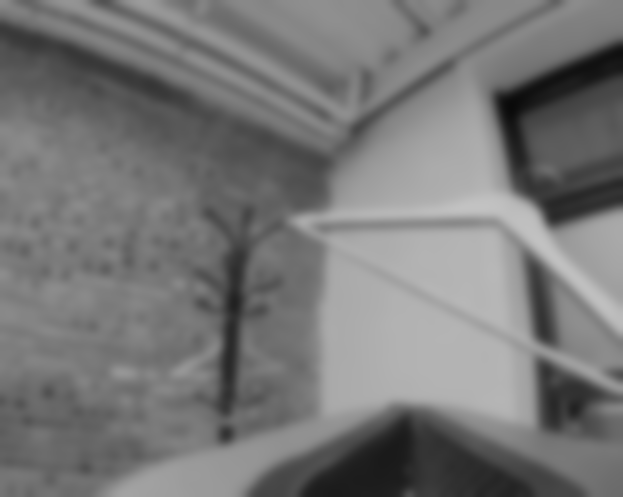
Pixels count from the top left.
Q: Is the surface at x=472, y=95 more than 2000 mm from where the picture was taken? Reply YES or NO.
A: NO
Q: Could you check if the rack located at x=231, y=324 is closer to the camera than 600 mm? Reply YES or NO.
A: NO
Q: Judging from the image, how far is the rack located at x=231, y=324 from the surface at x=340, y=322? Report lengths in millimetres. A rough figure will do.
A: 725
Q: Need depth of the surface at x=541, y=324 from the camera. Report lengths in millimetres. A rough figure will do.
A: 883
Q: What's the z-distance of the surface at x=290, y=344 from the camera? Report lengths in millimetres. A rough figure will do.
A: 1575
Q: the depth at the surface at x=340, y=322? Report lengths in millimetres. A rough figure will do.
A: 1597
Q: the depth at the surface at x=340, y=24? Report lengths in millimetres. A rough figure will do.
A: 1431
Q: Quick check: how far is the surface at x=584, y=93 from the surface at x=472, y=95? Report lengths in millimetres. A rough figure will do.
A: 575
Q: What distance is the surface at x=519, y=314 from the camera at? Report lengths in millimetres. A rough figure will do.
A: 868
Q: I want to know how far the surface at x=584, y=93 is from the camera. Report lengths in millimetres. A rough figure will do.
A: 930
